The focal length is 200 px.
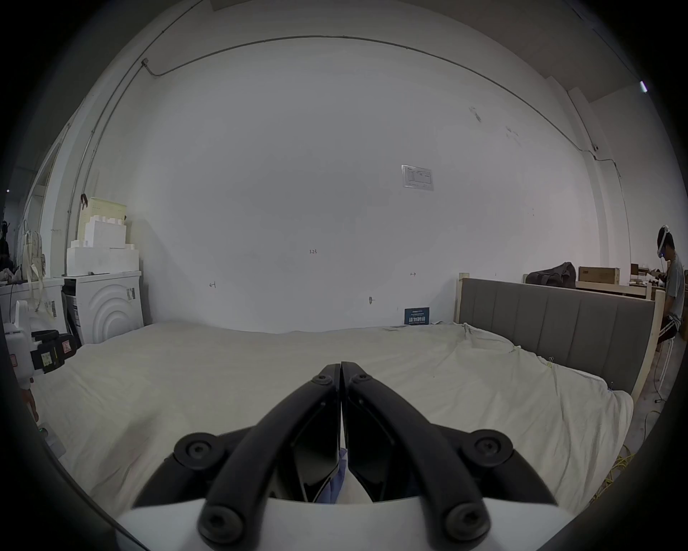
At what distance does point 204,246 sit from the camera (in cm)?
108.3

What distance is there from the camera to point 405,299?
4.028ft

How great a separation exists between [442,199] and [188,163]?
1810mm

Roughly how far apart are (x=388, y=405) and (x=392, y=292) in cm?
118.6

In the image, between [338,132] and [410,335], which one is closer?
[410,335]

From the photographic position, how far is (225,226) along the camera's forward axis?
1091 mm

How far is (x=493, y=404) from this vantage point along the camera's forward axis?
0.392 meters

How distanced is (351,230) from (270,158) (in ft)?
2.284

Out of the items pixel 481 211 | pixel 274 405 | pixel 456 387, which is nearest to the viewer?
pixel 274 405

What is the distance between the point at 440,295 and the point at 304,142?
133.3 centimetres

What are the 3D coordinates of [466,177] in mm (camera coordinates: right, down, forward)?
(910, -734, 1235)

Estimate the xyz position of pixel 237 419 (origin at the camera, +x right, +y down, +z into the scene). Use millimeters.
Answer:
(-264, 354, 379)

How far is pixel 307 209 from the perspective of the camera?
3.738 ft

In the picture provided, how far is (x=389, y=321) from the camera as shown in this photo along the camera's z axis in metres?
1.223

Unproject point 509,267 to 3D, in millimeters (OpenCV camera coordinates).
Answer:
(1358, -71, 1315)

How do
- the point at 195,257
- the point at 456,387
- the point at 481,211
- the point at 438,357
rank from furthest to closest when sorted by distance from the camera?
the point at 481,211 > the point at 195,257 > the point at 438,357 > the point at 456,387

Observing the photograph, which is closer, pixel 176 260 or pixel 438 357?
pixel 438 357

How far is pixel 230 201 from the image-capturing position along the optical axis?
42.66 inches

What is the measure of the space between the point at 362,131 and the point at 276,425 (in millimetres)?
1493

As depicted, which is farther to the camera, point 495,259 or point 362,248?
point 495,259

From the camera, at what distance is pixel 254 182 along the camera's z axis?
1093mm

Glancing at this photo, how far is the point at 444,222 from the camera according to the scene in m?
1.233

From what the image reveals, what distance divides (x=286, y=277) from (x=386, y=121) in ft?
4.163
